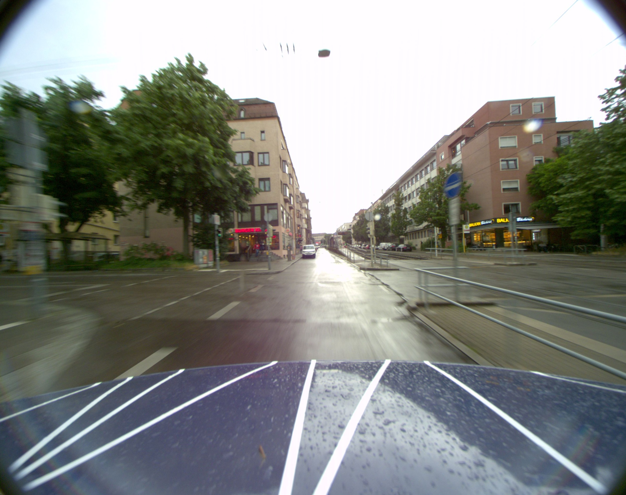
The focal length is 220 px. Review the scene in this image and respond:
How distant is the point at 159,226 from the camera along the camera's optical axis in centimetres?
2461

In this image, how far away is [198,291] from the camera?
8.57 meters

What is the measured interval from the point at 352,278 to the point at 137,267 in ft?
49.8

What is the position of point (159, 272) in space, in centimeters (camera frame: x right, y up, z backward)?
(-1040, -151, -1480)

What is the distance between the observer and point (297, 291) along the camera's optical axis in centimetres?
834

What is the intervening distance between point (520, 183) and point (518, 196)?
1.58 metres

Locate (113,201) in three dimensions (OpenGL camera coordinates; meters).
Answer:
(-15.74, 3.83, -17.25)

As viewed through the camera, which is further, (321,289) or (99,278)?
(99,278)

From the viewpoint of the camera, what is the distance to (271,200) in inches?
1064

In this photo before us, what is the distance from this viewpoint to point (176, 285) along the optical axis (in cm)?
1004

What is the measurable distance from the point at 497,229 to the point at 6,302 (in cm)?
3948

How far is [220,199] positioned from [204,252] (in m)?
4.37

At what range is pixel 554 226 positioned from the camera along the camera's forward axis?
76.7 ft

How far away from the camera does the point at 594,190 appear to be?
55.3 ft

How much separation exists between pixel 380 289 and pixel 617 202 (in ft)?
71.8

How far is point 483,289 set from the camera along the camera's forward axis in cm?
763

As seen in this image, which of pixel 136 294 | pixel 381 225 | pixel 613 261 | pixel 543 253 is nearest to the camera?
pixel 136 294

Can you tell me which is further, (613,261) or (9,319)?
(613,261)

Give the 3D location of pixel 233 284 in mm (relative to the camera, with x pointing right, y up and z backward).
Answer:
(-3759, -1604, -10209)

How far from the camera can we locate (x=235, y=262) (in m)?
24.3

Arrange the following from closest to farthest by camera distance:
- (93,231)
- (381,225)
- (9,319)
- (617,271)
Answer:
1. (9,319)
2. (617,271)
3. (93,231)
4. (381,225)

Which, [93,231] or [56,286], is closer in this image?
[56,286]

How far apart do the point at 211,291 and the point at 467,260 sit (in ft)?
62.6
